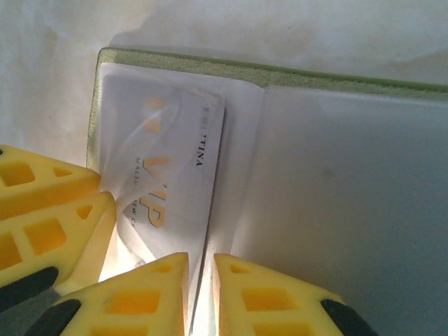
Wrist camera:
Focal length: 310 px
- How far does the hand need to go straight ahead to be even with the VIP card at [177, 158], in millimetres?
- 20 mm
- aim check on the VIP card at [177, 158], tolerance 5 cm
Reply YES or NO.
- YES
